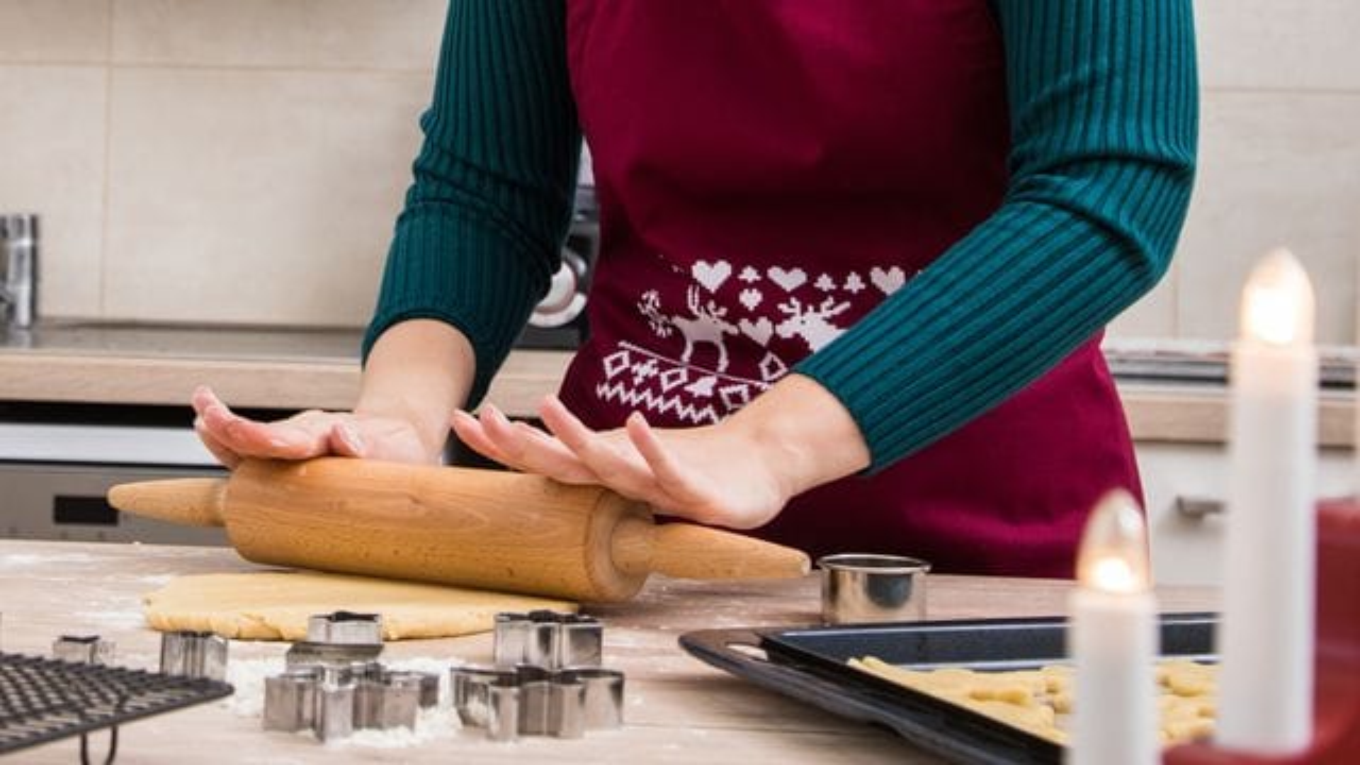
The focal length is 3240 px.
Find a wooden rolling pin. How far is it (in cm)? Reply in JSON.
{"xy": [453, 528], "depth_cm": 195.4}
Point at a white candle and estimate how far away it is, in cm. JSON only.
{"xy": [1271, 519], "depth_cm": 103.4}
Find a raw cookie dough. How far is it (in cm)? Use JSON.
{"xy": [321, 598], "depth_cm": 193.2}
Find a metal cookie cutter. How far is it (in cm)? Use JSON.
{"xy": [538, 700], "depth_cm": 156.1}
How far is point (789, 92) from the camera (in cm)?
218.8
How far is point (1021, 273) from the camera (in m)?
2.007
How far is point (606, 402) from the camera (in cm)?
230.8
